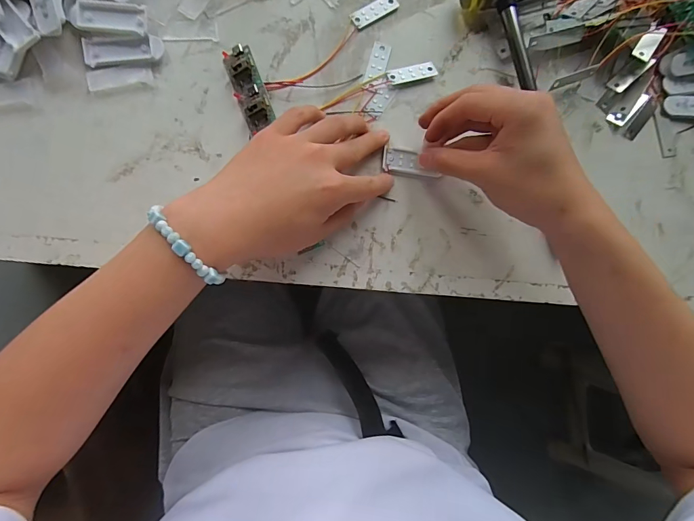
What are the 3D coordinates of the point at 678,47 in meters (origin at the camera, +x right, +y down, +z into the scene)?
(0.324, -0.209, 0.372)

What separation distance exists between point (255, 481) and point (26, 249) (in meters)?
0.260

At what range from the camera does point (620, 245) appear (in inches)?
9.83

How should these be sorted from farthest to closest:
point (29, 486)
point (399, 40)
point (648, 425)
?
point (399, 40) > point (648, 425) > point (29, 486)

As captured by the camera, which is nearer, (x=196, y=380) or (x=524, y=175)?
(x=524, y=175)

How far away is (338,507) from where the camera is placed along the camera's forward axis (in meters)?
0.304

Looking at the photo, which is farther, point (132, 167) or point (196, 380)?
point (196, 380)

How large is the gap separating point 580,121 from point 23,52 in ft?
1.531

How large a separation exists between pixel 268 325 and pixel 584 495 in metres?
1.044

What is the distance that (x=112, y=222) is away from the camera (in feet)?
0.961

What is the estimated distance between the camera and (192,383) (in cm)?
47.0

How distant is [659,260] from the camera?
37.0 cm

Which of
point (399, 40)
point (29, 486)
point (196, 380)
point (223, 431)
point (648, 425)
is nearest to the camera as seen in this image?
point (29, 486)

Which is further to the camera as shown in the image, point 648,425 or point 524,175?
point 648,425

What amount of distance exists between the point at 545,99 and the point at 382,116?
131 mm

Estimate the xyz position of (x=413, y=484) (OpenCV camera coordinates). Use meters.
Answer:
(0.054, 0.181, 0.307)

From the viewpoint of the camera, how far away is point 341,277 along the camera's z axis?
317 mm

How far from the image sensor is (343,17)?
33.2 centimetres

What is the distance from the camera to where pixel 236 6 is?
316 mm

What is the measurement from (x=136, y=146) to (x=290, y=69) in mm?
140

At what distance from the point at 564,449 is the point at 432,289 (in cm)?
105.6

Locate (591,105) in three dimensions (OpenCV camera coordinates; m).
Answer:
(0.235, -0.149, 0.366)

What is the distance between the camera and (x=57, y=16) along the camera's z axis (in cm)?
27.4
